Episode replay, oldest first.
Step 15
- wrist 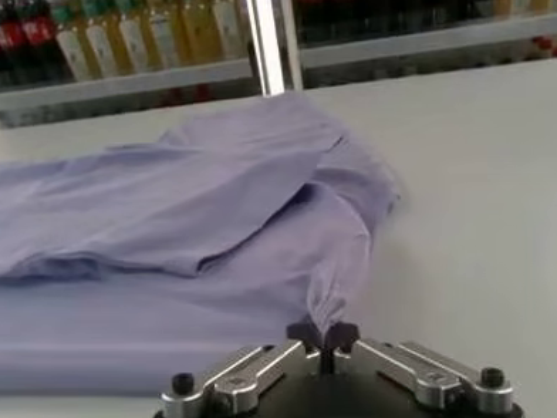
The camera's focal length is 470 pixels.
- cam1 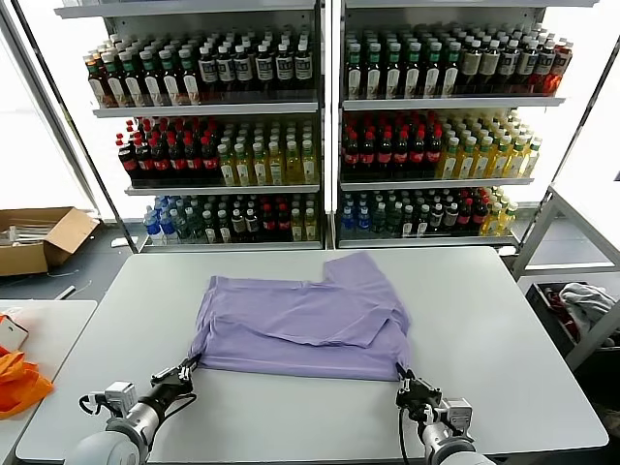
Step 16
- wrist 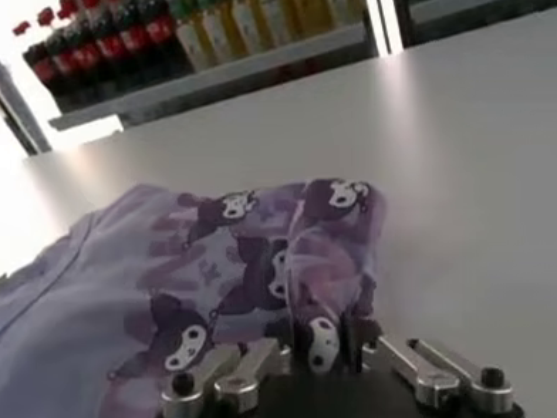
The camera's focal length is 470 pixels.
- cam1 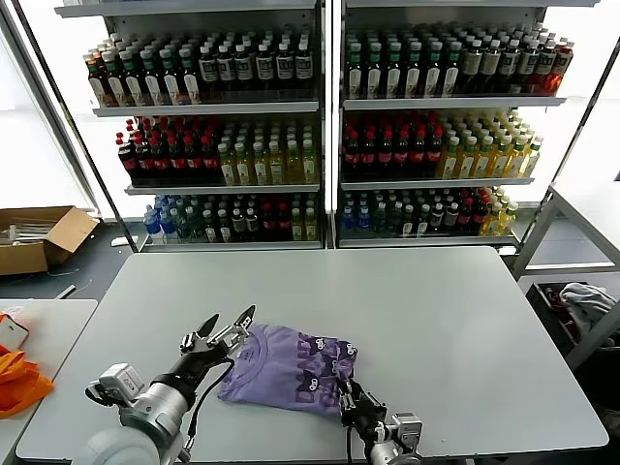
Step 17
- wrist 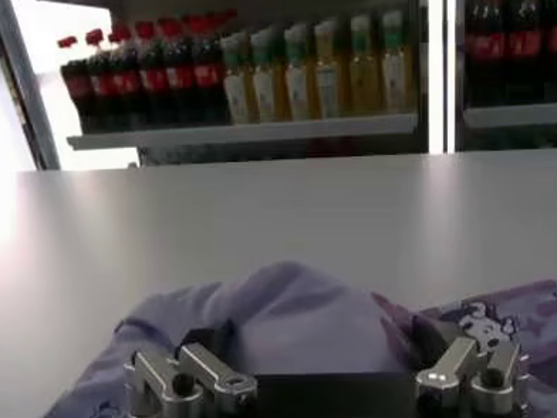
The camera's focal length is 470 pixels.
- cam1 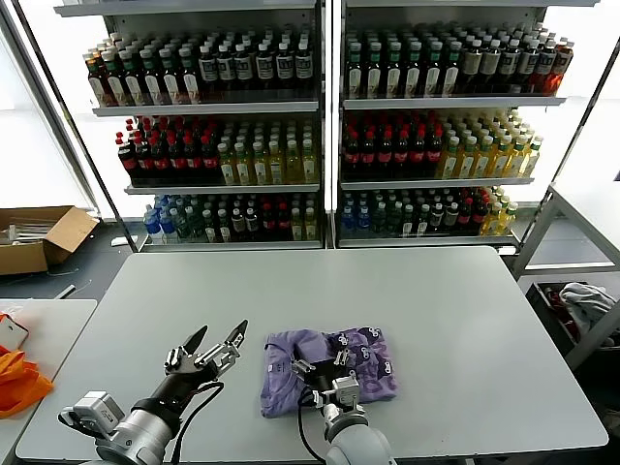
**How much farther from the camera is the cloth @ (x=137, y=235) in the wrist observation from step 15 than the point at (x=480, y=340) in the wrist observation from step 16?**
11.4 cm

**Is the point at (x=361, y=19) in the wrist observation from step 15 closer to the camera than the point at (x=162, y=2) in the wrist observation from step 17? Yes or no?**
yes

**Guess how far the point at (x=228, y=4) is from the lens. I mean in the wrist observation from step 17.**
136.1 cm

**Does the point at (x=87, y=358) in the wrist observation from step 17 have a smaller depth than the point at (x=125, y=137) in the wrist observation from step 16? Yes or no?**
yes

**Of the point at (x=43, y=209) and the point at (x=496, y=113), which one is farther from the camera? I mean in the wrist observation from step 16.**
the point at (x=43, y=209)

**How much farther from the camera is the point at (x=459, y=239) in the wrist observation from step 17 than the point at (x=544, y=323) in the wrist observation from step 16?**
12.7 cm

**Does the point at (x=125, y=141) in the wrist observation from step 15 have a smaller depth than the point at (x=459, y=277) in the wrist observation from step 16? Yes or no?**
no

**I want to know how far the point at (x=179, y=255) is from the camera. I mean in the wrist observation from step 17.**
37.1 cm

